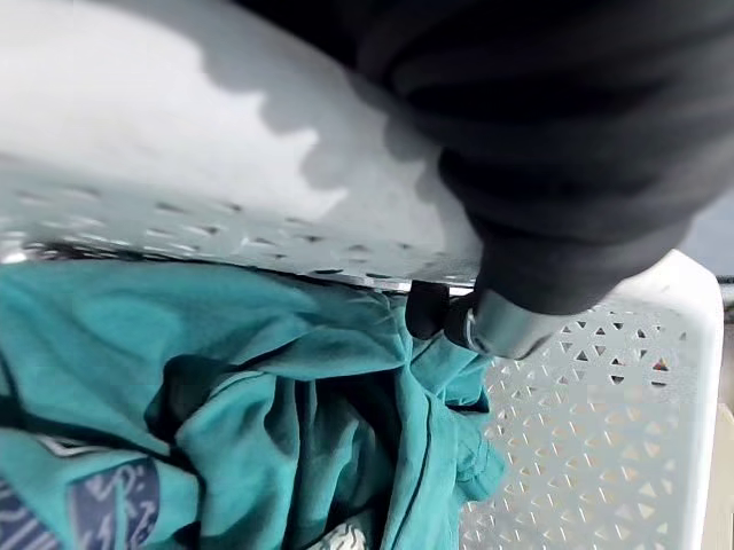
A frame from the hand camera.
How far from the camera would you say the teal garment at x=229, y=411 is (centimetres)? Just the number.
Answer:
11.4
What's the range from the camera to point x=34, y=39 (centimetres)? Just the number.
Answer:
4.1
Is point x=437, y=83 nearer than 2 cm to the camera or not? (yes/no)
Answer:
no
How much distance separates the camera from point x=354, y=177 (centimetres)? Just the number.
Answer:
6.3
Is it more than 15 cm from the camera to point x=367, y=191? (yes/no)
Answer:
no
